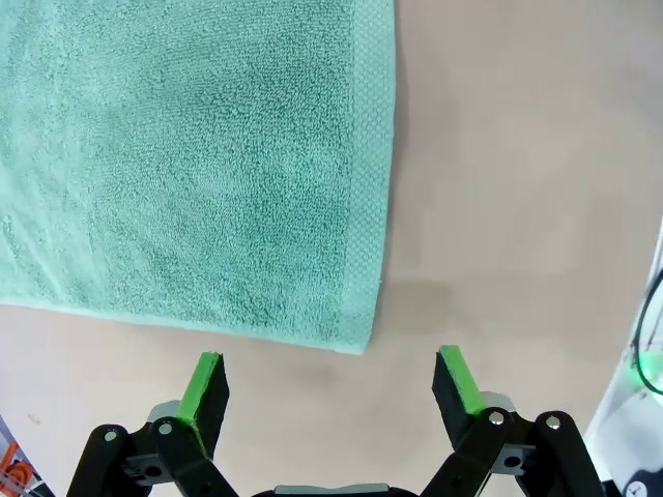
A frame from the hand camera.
Checking: how far is the mint green towel at column 197, row 155 from my camera right now?
A) 53.1 cm
B) 23.9 cm
C) 16.0 cm
D) 35.6 cm
Answer: C
Is distance camera to point column 496, row 481 smaller than 40 cm?
A) No
B) Yes
Answer: B
How much distance lies between point column 646, row 166 and the mint green towel at column 197, row 155, point to point?
A) 38.1 cm
B) 21.6 cm
Answer: B
